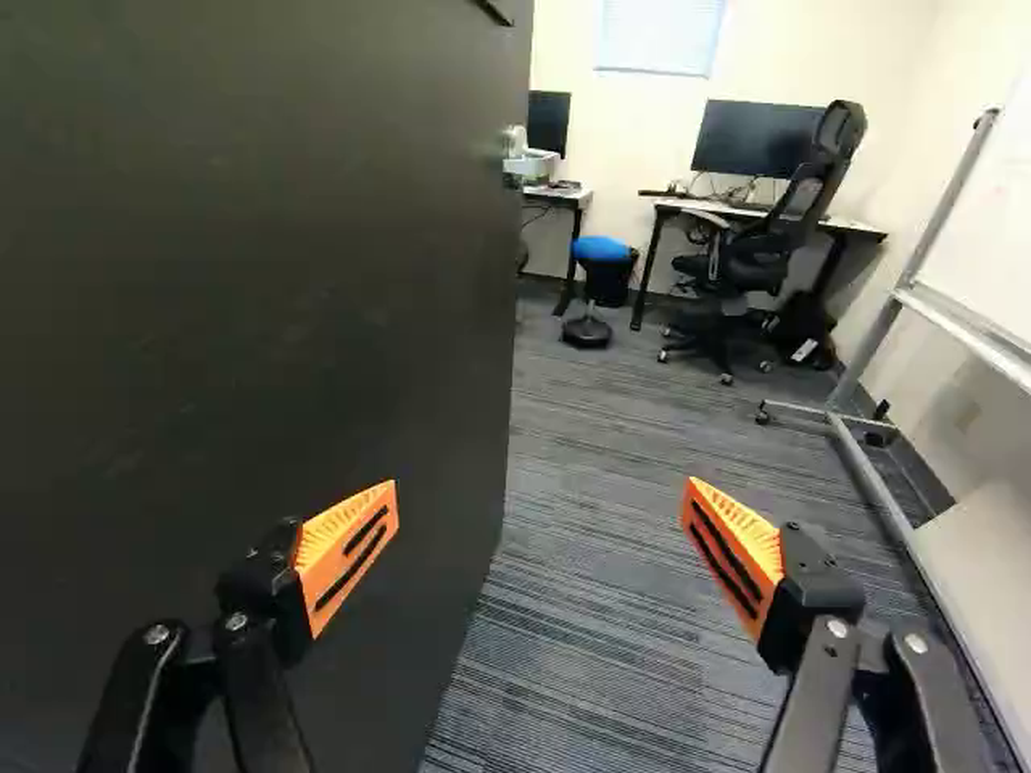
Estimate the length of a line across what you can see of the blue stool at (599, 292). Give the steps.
Real size ≈ 62.6 cm
Endpoints: (593, 347), (606, 237)
Size in pixels = √((606 - 593)² + (347 - 237)²) = 111 px
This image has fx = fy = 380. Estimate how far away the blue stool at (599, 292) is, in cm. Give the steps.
Distance from the camera = focal length × real size / size in pixels = 380 × 62.6 / 111 = 214.3 cm
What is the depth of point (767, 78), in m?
2.213
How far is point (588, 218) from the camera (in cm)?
287.2
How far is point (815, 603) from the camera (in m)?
0.111
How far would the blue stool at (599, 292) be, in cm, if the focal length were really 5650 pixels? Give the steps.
Distance from the camera = focal length × real size / size in pixels = 5650 × 62.6 / 111 = 3186.4 cm
